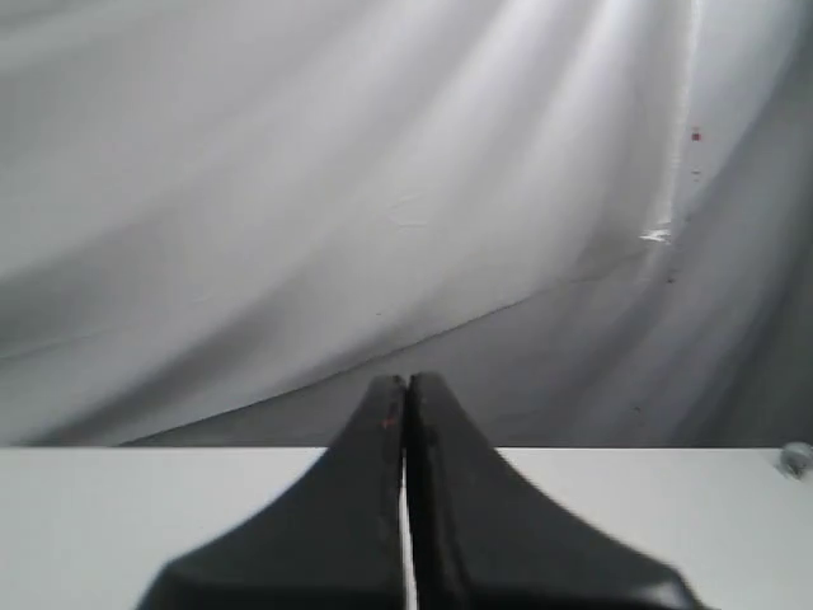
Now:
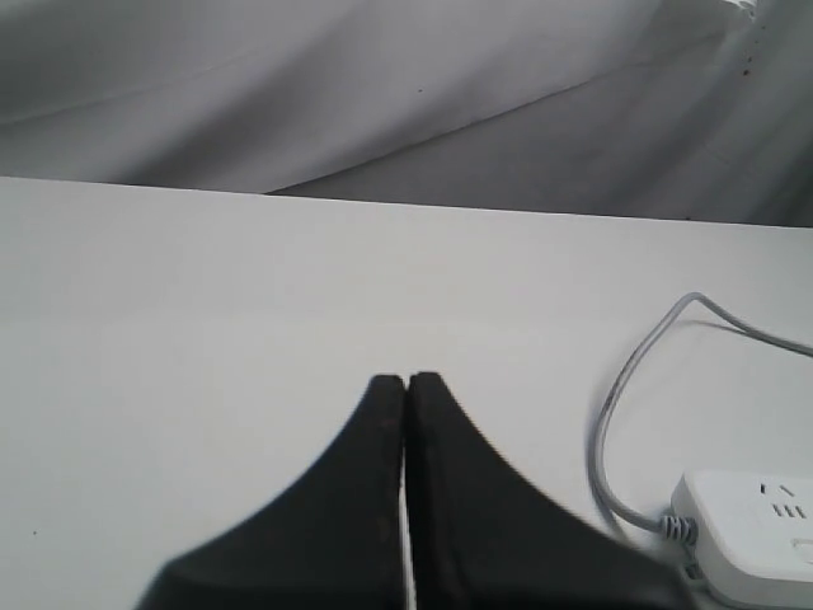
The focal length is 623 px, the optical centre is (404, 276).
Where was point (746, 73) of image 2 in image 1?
[670, 281]
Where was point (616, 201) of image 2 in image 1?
[566, 393]
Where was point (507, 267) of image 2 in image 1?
hidden
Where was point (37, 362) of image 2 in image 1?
out of view
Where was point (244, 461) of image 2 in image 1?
out of view
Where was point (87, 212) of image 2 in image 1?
[63, 486]
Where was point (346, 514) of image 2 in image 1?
on the gripper
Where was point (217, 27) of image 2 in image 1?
[194, 278]
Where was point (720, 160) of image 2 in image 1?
[657, 354]
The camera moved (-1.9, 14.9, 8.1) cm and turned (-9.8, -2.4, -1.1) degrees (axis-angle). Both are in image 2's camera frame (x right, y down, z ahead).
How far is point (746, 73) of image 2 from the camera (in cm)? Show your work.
Match in image 1: (670, 281)
Lens distortion: small
Without the rotation = (670, 281) rotated by (9.8, 2.4, 1.1) degrees = (706, 178)
Parallax in y = 178 − 73 = 105 px
Pixels from centre = 178 − 276 = -98 px
Depth = (focal length × move down − pixels from centre × move ahead) / parallax = (623 × 14.9 − (-98) × 8.1) / 105 = (9282.7 − (-793.8)) / 105 = 10076.5 / 105 = 96.0 cm
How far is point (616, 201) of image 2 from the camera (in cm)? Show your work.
Match in image 1: (566, 393)
Lens distortion: small
Without the rotation = (566, 393) rotated by (9.8, 2.4, 1.1) degrees = (590, 289)
Parallax in y = 289 − 201 = 88 px
Pixels from centre = 289 − 276 = 13 px
Depth = (focal length × move down − pixels from centre × move ahead) / parallax = (623 × 14.9 − 13 × 8.1) / 88 = (9282.7 − 105.3) / 88 = 9177.4 / 88 = 104.3 cm
